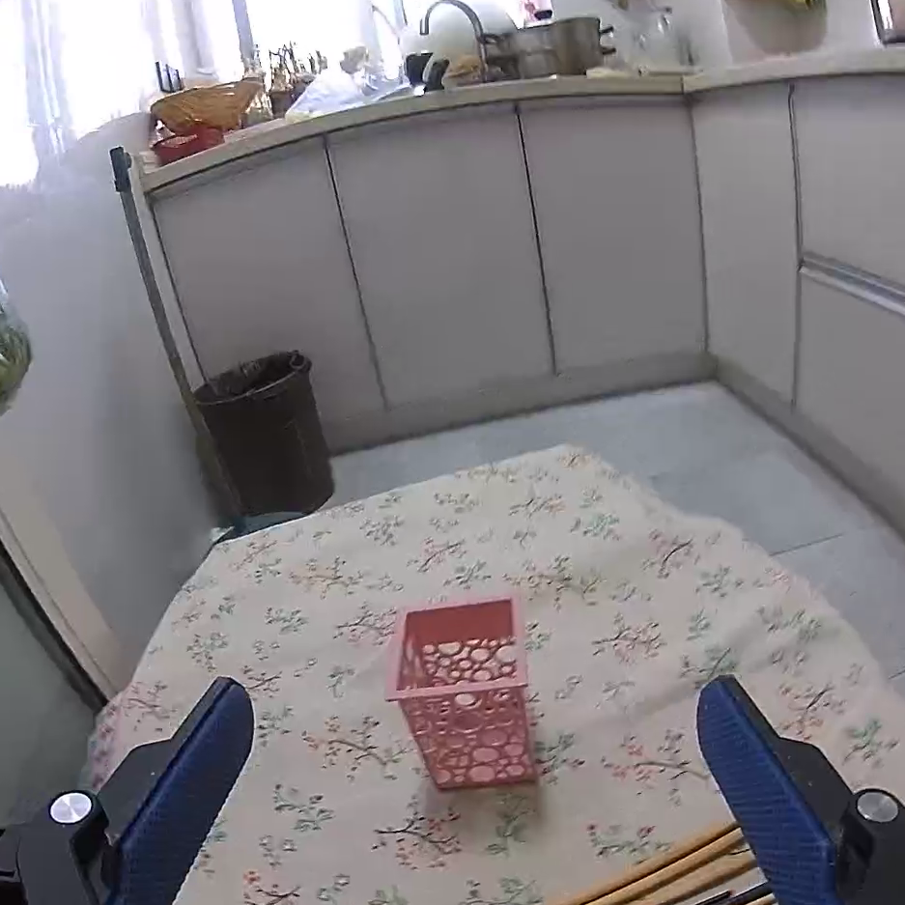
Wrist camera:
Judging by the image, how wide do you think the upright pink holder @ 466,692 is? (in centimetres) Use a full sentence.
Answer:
Edge to edge, the upright pink holder @ 466,692 spans 7.3 cm.
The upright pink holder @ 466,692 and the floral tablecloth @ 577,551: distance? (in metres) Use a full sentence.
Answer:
The Euclidean distance from the upright pink holder @ 466,692 to the floral tablecloth @ 577,551 measures 0.262 m.
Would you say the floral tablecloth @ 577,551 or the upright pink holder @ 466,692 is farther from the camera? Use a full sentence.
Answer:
Given the floral tablecloth @ 577,551 and the upright pink holder @ 466,692, the farther one from the lens is the floral tablecloth.
